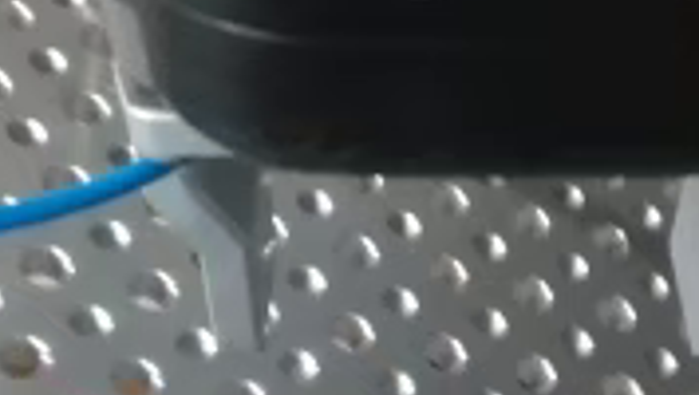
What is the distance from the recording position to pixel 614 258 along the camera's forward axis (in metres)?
0.265

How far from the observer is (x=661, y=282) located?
266 mm

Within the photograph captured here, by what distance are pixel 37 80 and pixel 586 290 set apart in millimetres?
123

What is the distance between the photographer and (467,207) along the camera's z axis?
0.262 metres

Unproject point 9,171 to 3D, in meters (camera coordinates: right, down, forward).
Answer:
(-0.065, -0.005, 0.235)

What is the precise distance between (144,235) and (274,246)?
0.085 feet

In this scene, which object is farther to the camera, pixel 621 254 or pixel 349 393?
pixel 621 254

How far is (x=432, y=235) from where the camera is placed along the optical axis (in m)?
0.255

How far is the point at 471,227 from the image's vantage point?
10.21 inches

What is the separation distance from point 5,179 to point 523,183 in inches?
4.39

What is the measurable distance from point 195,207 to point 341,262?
0.098 m

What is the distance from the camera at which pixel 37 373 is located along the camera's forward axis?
21.3cm

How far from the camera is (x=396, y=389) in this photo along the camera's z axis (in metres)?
0.233

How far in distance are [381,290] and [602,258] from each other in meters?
0.054

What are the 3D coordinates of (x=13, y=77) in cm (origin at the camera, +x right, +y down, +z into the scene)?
(-6.8, -2.4, 24.9)

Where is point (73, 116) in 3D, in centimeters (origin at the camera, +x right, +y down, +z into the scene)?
(-5.7, -1.7, 25.0)

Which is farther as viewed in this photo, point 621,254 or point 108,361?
point 621,254

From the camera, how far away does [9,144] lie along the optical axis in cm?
23.9

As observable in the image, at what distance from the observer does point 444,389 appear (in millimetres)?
233

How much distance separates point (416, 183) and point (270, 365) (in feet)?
0.192
